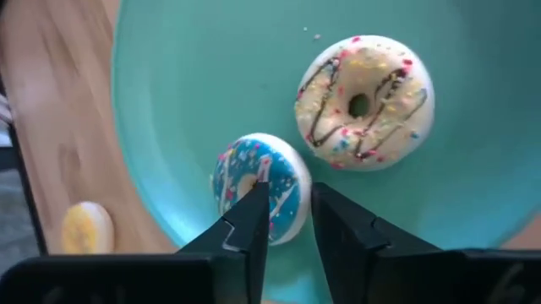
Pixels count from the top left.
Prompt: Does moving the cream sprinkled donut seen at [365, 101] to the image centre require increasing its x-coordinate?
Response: No

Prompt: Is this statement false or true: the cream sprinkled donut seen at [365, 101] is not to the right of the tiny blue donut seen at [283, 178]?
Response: False

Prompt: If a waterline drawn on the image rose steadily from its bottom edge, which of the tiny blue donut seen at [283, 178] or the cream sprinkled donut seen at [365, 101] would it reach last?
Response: The cream sprinkled donut

